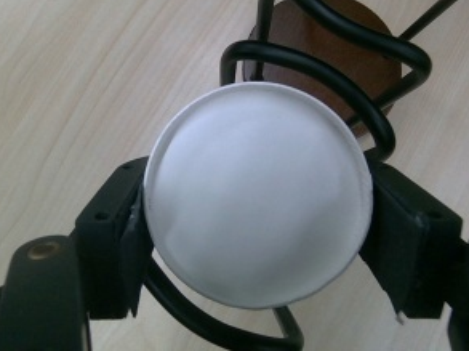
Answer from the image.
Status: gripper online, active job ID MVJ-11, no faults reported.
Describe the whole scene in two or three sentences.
A round, smooth white object, possibly an upside-down cup, sits between the black jaws of a gripper. Around and behind it are curved black rods and a dark brown round piece. Everything is seen against a pale surface with a wood grain.

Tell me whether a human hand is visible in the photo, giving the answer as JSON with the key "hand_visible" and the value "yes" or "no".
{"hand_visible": "no"}

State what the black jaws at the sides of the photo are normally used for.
They are normally used for gripping and holding objects.

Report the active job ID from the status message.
The active job ID is MVJ-11.

how wide the flat white top cup @ x=256, y=196 is in m? Format: JSON
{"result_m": 0.054}

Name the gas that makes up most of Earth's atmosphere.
Nitrogen makes up most of Earth's atmosphere.

